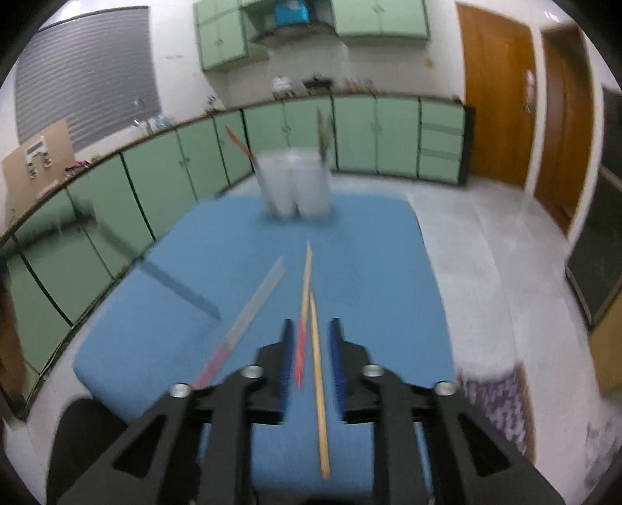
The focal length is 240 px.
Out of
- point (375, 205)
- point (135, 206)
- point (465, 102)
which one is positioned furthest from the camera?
point (465, 102)

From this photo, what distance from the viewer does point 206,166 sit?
69.02 inches

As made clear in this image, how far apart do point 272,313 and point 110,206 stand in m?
1.458

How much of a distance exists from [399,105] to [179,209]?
191.4cm

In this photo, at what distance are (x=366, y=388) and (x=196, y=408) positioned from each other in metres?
0.057

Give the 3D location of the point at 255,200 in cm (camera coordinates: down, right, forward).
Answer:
(-16.0, -13.9, 57.3)

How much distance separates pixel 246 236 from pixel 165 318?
0.708 feet

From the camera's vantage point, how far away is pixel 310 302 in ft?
0.998

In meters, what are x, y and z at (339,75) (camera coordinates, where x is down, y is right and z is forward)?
(-1.939, 0.289, 1.867)

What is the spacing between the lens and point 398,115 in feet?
5.093

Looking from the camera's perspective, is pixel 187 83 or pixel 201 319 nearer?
pixel 201 319

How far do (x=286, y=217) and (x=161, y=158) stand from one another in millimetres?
1458

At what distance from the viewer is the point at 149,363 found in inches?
9.41

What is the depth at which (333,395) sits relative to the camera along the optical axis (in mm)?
207

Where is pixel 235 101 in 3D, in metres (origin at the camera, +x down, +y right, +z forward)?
(-2.054, -0.961, 2.397)

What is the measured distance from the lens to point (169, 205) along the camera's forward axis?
149.4cm

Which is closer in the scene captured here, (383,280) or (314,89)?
(383,280)

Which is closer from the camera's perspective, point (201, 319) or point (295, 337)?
point (295, 337)

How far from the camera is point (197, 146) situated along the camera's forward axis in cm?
159.6

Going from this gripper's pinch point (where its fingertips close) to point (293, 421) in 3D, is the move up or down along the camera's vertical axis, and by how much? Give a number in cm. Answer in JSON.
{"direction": "down", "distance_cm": 11.1}

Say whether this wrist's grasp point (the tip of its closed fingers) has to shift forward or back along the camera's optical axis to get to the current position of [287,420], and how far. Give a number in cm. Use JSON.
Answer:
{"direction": "forward", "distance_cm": 6.0}

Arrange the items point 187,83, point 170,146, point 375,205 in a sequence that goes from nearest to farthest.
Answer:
point 375,205 → point 170,146 → point 187,83

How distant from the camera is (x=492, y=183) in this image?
1.856 metres

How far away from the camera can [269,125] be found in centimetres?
199.7

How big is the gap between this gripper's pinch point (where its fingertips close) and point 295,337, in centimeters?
14.5

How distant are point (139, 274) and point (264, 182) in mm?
320

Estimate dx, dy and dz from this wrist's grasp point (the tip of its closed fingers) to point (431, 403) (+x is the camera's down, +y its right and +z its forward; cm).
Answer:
(0.9, 3.8, -6.8)
